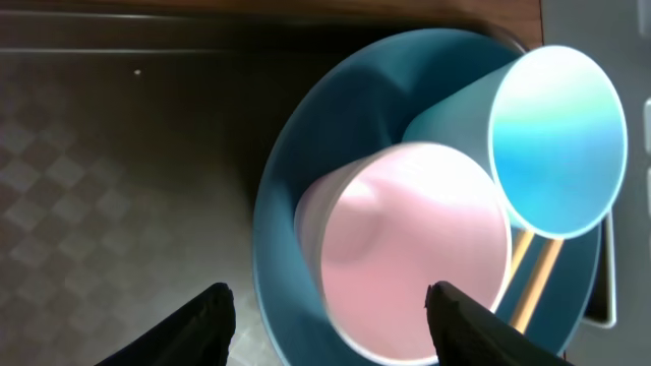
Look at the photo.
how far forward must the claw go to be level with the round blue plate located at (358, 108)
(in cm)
roughly 11.1 cm
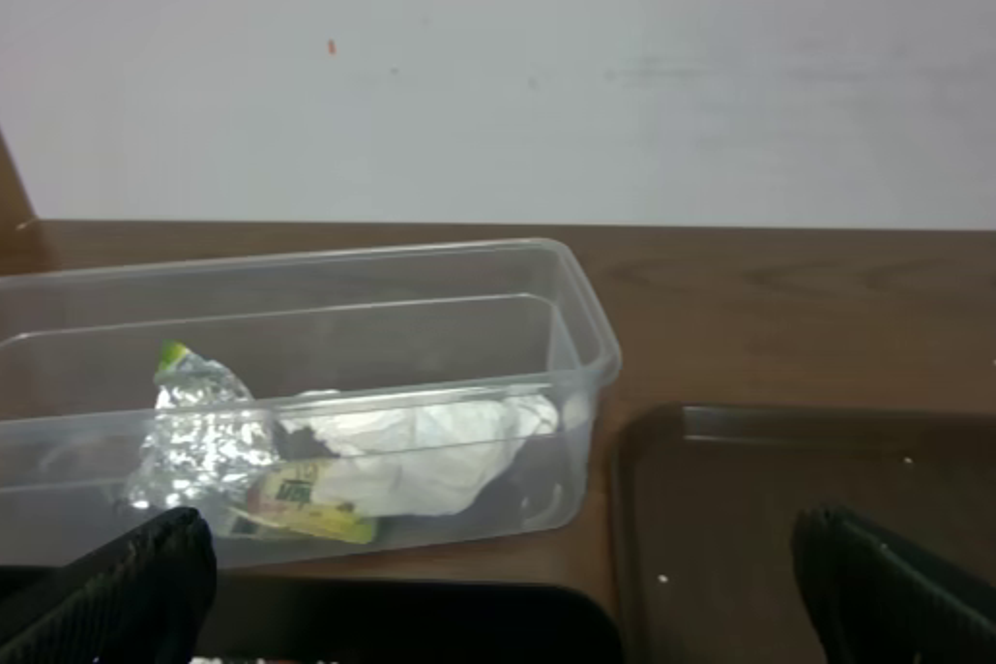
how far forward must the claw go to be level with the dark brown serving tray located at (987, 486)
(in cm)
roughly 17.5 cm
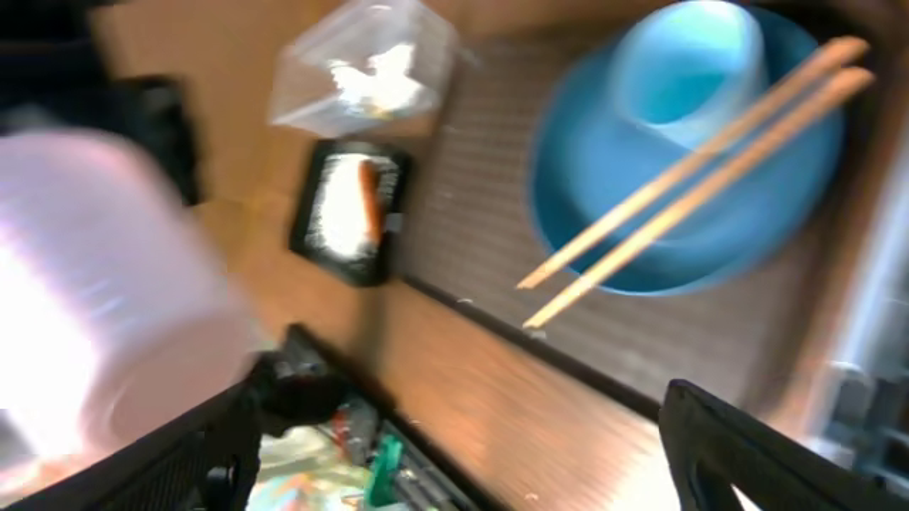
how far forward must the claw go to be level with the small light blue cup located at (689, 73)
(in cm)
roughly 26.4 cm
